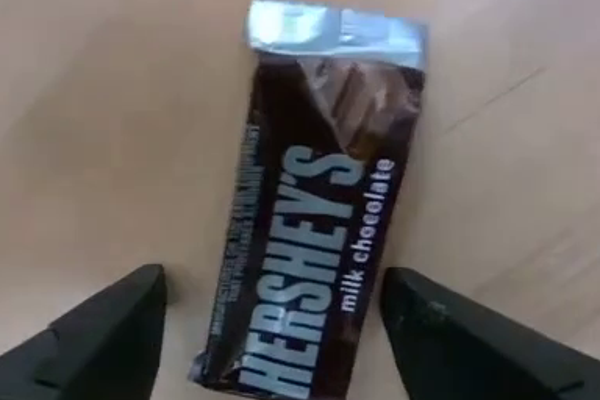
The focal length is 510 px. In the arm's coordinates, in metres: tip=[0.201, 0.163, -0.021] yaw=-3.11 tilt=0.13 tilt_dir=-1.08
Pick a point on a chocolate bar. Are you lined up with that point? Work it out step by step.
Chocolate bar: at (313, 275)
Where the gripper would land: (284, 290)
Error right in the picture ≈ 0.004 m
Error up in the picture ≈ 0.009 m
Picture right, in the arm's axes = (cos(yaw), sin(yaw)) = (cos(-3.11), sin(-3.11)) = (-1.000, -0.032)
Picture up, in the arm's axes = (-sin(yaw), cos(yaw)) = (0.032, -1.000)
Move = error right × picture right + error up × picture up = 0.004 × (-1.000, -0.032) + 0.009 × (0.032, -1.000) = (-0.004, -0.009) m
Target = tip + move = (0.201, 0.163) + (-0.004, -0.009) = (0.197, 0.154) m
Distance to move = √((-0.004)² + (-0.009)²) = 0.010 m
Lined up (within 0.02 m)? 0.010 < 0.02, so yes
